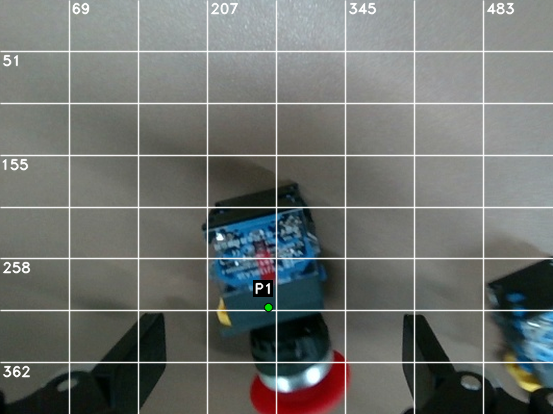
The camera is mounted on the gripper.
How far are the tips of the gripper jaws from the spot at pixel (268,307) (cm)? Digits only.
1.6
